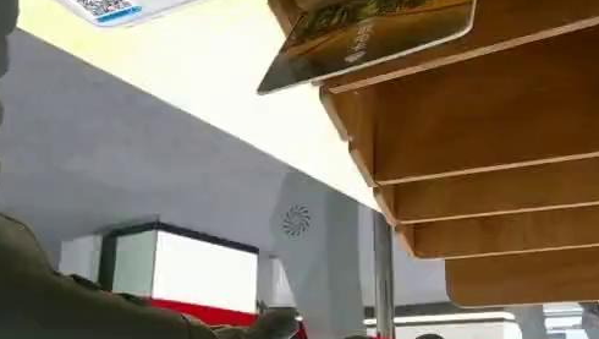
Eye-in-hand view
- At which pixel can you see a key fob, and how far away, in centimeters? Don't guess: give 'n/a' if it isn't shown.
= n/a
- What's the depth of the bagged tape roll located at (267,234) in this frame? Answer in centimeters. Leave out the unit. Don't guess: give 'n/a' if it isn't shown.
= n/a
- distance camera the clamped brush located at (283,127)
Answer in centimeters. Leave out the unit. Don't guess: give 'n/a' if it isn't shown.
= n/a
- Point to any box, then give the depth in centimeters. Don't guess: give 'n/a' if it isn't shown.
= (572,126), 17.2cm
